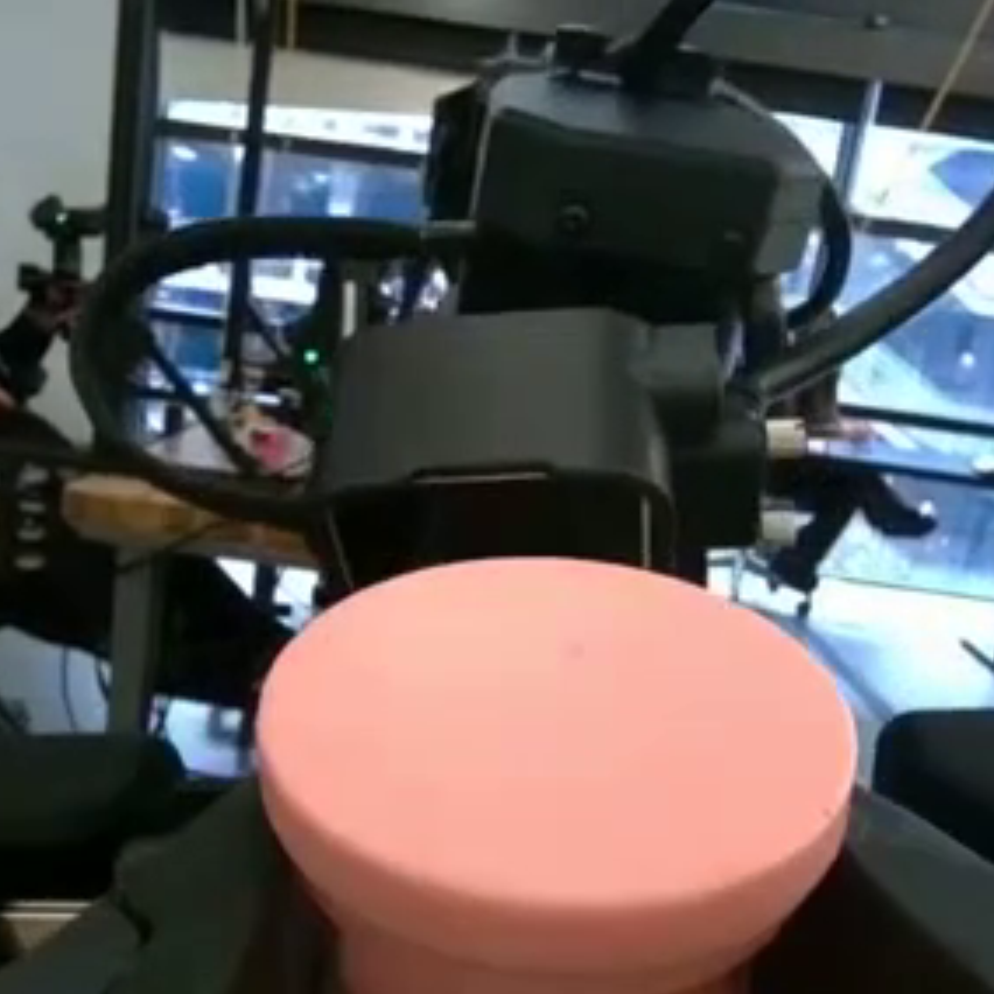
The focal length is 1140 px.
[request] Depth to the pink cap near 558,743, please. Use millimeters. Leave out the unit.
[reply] 78
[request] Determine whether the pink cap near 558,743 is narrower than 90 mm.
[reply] yes
